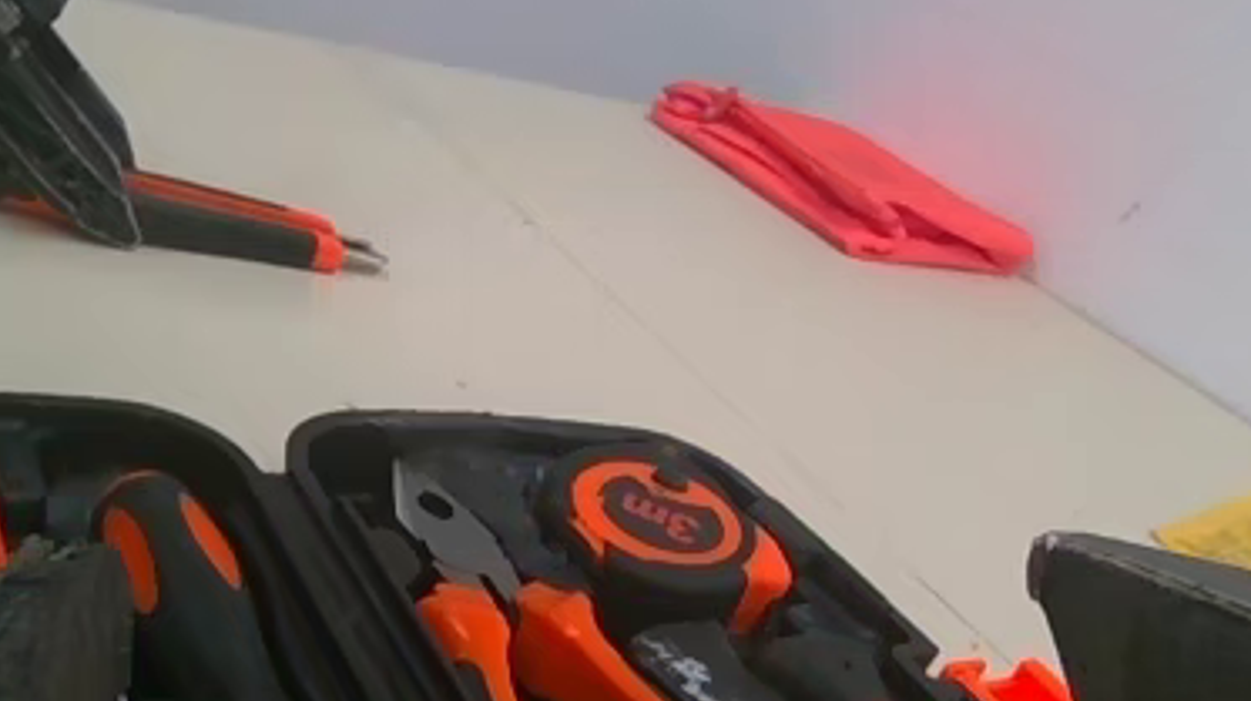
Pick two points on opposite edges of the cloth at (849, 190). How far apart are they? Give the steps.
Real size ≈ 22.6 cm
Opposite edges: (673, 88), (986, 271)
Size in pixels = √((986 − 673)² + (271 − 88)²) = 363 px
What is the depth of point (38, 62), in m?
0.417
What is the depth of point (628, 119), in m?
0.856
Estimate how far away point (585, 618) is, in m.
0.295
